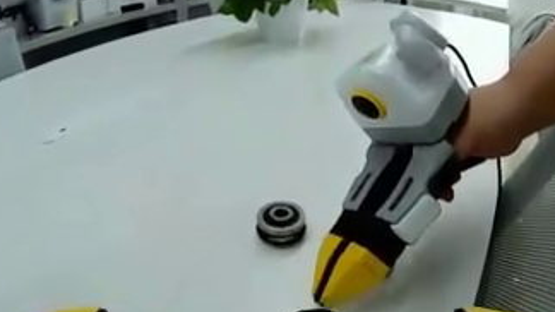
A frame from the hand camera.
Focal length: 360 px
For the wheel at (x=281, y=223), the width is 42 mm.
